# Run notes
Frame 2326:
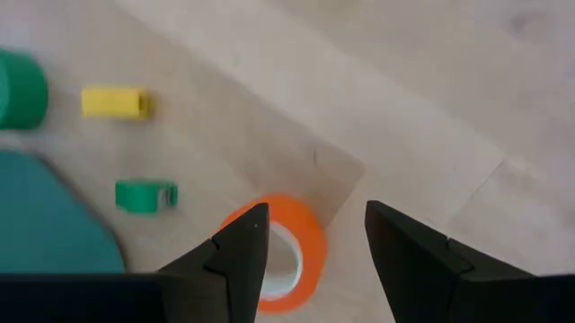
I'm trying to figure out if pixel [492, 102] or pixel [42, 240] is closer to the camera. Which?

pixel [492, 102]

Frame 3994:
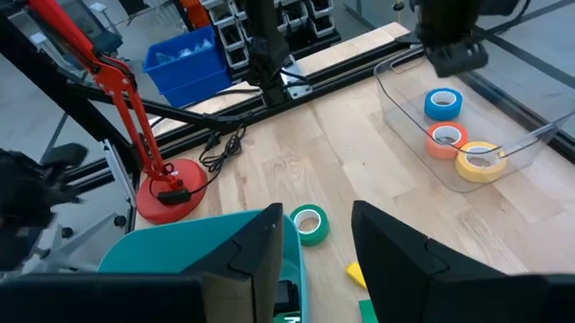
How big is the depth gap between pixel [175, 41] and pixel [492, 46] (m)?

0.431 m

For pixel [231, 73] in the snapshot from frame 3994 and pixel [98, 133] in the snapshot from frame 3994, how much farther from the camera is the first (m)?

1.749 m

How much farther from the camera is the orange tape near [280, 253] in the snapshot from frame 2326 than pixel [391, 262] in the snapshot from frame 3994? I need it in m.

0.106 m

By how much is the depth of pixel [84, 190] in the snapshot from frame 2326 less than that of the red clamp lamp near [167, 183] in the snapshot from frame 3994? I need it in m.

0.340 m

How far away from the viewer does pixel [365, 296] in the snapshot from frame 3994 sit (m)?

0.384 m

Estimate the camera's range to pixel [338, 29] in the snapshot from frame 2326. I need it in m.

0.158 m

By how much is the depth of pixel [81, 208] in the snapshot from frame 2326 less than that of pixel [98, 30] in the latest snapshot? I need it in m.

2.734 m

